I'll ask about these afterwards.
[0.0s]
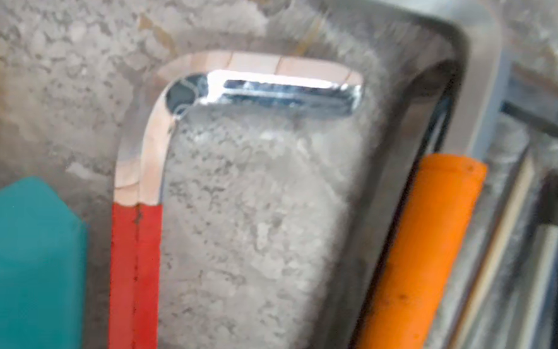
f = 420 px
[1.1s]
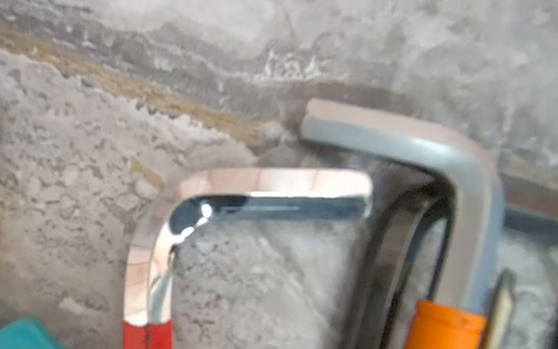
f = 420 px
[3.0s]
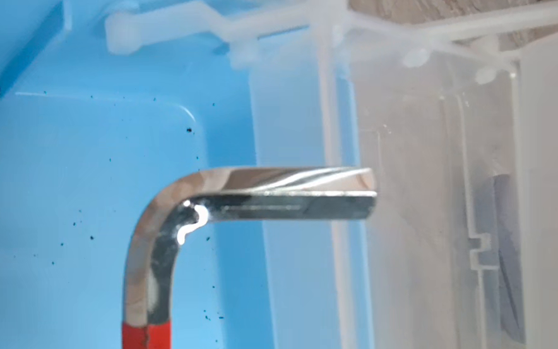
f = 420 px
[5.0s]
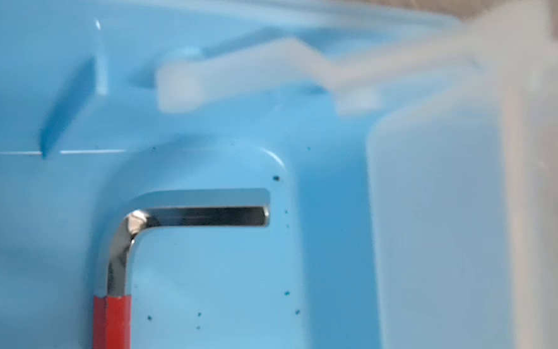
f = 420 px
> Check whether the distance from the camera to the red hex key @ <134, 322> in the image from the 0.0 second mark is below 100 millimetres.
yes
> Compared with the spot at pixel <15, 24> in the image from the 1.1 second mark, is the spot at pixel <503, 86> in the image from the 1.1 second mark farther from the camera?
yes
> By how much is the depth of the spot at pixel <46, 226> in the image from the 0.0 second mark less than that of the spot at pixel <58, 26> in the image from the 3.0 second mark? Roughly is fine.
33 millimetres
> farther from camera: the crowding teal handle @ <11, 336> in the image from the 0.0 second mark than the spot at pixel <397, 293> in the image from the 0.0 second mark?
no
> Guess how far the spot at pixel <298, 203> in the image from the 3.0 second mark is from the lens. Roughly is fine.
around 91 millimetres
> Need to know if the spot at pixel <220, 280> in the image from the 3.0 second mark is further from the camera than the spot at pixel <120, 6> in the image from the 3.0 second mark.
yes
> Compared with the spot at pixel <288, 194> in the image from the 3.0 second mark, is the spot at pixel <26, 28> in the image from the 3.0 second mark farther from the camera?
yes
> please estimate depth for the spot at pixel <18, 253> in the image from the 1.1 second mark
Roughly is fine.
around 81 millimetres
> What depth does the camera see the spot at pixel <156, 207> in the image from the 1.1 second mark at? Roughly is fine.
around 84 millimetres
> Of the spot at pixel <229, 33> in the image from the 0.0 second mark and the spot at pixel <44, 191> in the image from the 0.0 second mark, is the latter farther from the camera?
no
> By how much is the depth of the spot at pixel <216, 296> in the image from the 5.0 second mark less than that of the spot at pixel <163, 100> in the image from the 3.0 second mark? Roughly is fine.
45 millimetres
